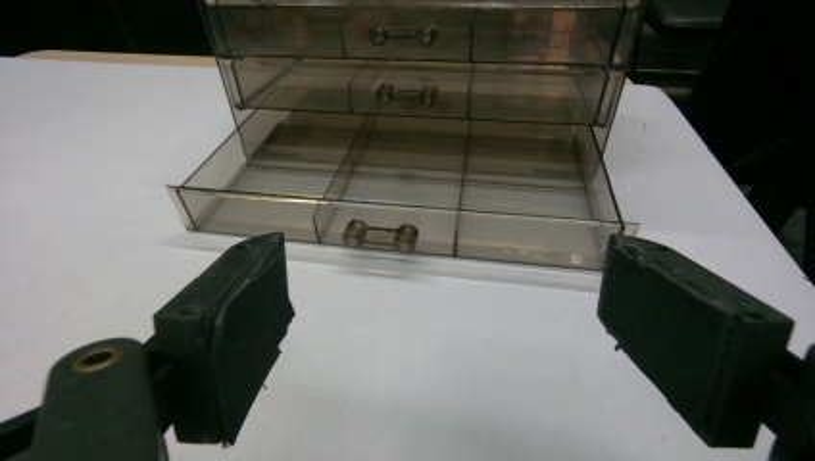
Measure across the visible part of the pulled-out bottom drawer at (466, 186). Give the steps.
Physical span ~ 23.0 cm
Endpoints: (204, 164), (614, 199)
Apparent span = sqrt((614 - 204)**2 + (199 - 164)**2) = 411 px
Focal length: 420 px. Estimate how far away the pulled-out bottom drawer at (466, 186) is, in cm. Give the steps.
Depth = focal length * physical span / apparent span = 420 * 23.0 / 411 = 23.5 cm
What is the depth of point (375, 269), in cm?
20.5
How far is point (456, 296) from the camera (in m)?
0.19
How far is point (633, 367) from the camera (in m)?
0.16
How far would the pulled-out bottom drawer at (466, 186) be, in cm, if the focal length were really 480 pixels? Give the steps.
Depth = focal length * physical span / apparent span = 480 * 23.0 / 411 = 26.9 cm
